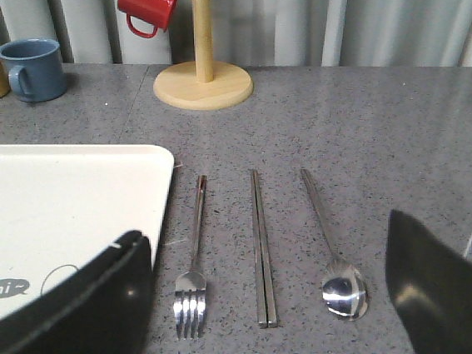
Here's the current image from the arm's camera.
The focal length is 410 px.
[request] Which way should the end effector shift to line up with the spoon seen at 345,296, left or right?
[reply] Right.
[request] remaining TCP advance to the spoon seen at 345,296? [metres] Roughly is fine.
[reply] 0.17 metres.
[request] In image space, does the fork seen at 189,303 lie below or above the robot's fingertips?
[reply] Below.
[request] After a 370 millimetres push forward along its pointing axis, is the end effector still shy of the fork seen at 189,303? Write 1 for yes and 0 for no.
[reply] 0
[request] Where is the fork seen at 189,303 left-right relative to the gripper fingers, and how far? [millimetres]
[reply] Left by 61 millimetres.
